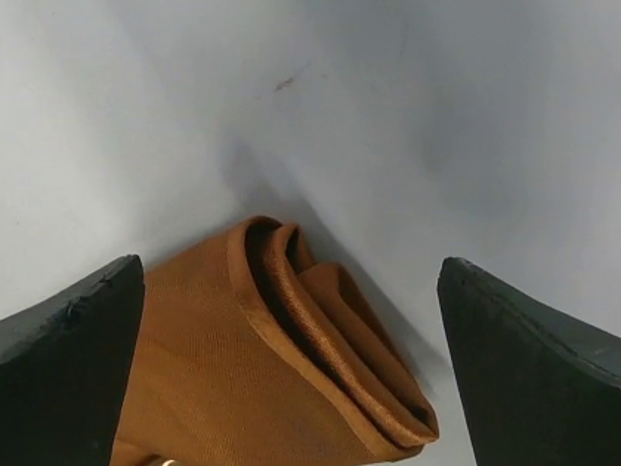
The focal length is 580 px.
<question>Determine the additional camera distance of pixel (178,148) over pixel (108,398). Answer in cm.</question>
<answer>6.4 cm</answer>
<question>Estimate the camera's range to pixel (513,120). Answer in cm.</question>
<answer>15.1 cm</answer>
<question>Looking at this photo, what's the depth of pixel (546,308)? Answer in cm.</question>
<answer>11.0 cm</answer>
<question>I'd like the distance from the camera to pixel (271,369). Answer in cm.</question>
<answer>18.5 cm</answer>
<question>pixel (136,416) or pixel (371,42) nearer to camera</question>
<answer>pixel (371,42)</answer>
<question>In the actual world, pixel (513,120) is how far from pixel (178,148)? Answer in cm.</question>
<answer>10.4 cm</answer>
